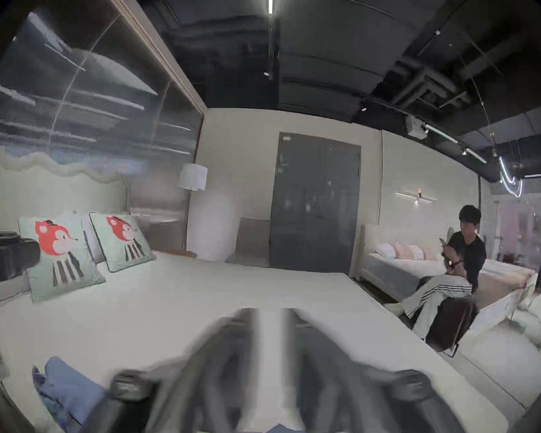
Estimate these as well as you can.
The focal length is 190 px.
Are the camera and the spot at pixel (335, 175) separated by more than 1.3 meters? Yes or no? Yes.
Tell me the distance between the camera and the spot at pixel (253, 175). About 2.95 meters.
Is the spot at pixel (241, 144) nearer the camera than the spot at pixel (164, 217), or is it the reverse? The spot at pixel (164, 217).
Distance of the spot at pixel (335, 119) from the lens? About 2.96 meters.
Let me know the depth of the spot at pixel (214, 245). About 2.90 meters.
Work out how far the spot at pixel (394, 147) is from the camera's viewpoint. About 2.92 meters.
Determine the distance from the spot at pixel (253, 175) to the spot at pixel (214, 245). About 1.30 meters.
